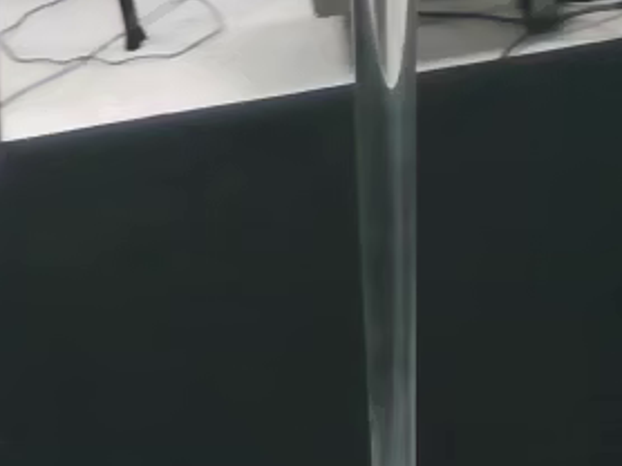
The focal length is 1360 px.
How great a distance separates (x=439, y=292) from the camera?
643 mm

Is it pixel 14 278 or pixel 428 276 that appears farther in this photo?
pixel 14 278

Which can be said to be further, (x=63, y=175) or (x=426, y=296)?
(x=63, y=175)

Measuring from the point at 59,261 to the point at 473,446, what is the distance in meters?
0.259

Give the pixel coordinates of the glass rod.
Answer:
(388, 227)

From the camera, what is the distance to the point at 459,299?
0.637 metres

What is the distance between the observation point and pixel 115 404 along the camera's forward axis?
60.7 centimetres

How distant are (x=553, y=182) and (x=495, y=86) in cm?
10.4

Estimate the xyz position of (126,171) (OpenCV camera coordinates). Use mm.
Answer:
(-105, -35, 773)

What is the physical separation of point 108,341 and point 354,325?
118mm

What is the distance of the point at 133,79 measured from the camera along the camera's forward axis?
2494 millimetres

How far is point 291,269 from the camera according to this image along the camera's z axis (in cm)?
67.3

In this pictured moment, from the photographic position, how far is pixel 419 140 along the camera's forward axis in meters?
0.754

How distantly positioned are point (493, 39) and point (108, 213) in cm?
185.4

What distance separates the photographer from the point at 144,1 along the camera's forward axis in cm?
275.7

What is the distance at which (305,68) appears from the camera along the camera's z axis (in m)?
2.431

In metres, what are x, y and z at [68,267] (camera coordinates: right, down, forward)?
(-0.126, 0.018, 0.702)

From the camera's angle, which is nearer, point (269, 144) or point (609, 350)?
point (609, 350)
